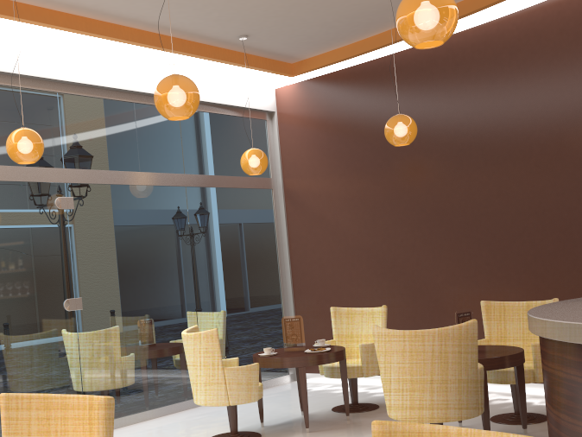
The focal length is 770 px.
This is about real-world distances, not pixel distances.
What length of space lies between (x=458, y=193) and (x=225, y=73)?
10.3ft

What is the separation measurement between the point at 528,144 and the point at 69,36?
15.1ft

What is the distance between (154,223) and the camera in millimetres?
8288

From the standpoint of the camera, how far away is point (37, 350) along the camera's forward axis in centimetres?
698

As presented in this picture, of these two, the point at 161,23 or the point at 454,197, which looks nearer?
the point at 161,23

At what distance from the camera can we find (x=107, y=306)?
7670 millimetres

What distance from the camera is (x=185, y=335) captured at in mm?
6581

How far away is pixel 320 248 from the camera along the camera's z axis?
9.62 m

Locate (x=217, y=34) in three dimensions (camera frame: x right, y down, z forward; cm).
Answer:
(-79, -195, 817)

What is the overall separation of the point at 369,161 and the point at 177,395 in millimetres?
3507

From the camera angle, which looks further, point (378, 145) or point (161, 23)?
point (378, 145)

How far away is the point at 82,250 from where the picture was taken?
751 centimetres

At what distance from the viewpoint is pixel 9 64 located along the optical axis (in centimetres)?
701

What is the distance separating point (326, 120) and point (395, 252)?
1875mm

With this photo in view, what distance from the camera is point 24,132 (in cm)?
597

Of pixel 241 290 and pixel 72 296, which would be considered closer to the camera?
pixel 72 296

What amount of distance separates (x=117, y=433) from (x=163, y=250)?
2.05 m

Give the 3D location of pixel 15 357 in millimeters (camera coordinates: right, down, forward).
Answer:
(-2509, 1271, 6796)

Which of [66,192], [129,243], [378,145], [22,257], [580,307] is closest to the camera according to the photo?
[580,307]

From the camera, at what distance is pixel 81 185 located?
24.9ft

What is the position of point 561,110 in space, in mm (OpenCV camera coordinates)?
(2556, -1012, 7500)

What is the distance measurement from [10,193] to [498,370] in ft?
15.1

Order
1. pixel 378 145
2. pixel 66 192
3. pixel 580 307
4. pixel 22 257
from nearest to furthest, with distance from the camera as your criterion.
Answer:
pixel 580 307 → pixel 22 257 → pixel 66 192 → pixel 378 145
